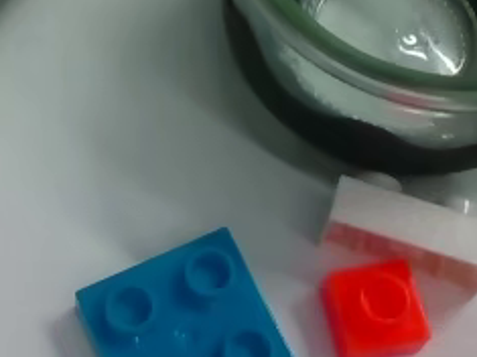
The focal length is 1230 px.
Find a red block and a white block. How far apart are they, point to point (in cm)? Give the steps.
Red block: pixel (376, 317), depth ≈ 22.4 cm
White block: pixel (380, 222), depth ≈ 22.9 cm
Offset across the image ≈ 1.7 cm
Depth offset = 22.9 - 22.4 = 0.5 cm
Distance = √(offset across the image² + depth offset²) = √(1.7² + 0.5²) = 1.8 cm
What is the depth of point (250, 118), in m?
0.250
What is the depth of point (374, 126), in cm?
21.9
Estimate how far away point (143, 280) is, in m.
0.223
